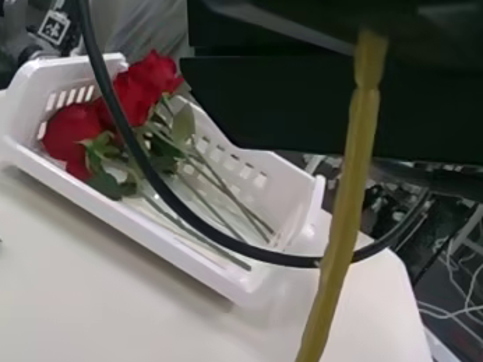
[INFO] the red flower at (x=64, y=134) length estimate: 8.0 centimetres
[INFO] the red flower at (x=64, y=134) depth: 66.4 centimetres
